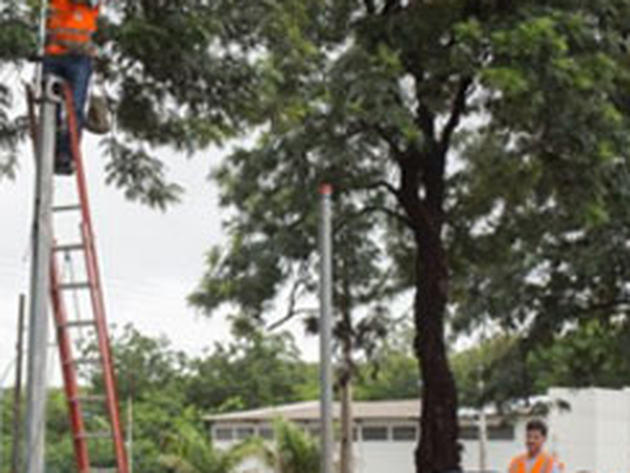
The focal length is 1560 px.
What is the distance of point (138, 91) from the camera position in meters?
17.4

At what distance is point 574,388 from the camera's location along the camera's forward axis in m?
33.4

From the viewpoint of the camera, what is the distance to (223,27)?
17115 mm

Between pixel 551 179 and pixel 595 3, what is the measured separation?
101 inches

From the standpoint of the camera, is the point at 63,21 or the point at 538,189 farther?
the point at 538,189

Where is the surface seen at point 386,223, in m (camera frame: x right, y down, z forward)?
(1.15, -0.21, 25.24)

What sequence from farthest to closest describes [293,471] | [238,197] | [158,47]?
[293,471], [238,197], [158,47]

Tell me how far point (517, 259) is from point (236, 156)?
657 cm

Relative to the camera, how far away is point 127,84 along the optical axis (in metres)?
17.4

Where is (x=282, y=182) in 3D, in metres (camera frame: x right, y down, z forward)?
(-0.48, -0.80, 23.05)

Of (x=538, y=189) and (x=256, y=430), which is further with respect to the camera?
(x=256, y=430)

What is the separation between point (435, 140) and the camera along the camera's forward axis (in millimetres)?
22660

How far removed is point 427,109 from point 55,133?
34.6 feet

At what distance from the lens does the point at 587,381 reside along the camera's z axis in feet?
107

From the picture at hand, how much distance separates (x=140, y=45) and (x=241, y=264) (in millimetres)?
8034

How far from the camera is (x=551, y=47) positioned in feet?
65.7

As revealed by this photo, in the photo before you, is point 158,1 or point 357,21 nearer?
point 158,1

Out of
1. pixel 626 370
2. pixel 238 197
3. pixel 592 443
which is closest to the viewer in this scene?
pixel 238 197

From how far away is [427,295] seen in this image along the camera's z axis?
874 inches

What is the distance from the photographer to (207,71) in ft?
56.1

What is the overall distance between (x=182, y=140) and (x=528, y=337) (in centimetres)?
1312

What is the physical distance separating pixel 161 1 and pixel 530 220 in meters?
10.4

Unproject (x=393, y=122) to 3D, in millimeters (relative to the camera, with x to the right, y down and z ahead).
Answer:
(1016, -1468, 20174)
